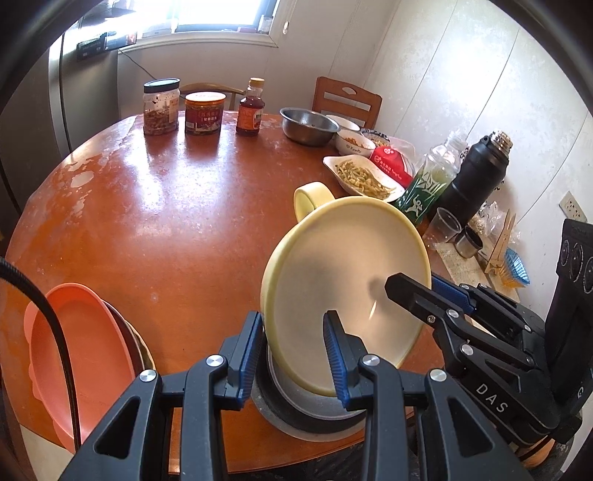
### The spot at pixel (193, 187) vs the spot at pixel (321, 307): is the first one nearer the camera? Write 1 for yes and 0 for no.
0

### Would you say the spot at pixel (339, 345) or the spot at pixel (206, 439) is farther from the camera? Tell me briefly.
The spot at pixel (339, 345).

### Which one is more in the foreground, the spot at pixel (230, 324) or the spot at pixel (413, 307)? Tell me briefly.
Closer: the spot at pixel (413, 307)

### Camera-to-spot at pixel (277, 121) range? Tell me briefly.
0.614 metres from the camera.

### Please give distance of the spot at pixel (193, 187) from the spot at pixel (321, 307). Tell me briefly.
0.315 metres or so.

